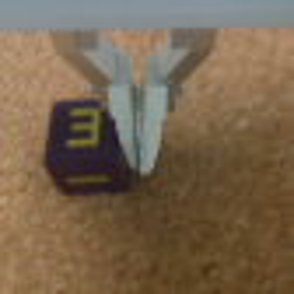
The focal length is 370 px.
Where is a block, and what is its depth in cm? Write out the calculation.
Pixel: (85, 152)
Opposite edges: (45, 149), (115, 144)
Apparent size = sqrt((115 - 45)**2 + (149 - 144)**2) = 70 px
Actual size ~ 3.1 cm
Distance = focal length * actual size / apparent size = 370 * 3.1 / 70 = 16.4 cm
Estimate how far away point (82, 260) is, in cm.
16.8
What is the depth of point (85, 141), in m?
0.162
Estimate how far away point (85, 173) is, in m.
0.174
